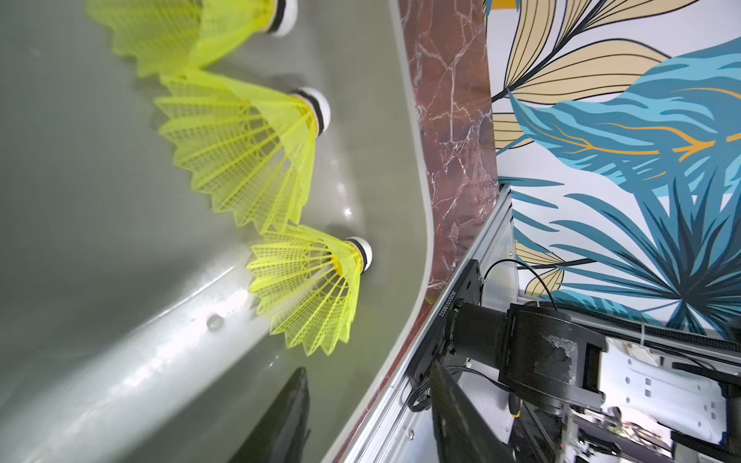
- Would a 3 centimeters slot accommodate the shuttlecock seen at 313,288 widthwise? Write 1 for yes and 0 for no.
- 0
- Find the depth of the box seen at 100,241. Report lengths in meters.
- About 0.101 meters.
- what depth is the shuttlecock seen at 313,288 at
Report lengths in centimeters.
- About 17.1 centimeters.
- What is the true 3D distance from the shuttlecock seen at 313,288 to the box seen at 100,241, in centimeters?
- About 10.3 centimeters.
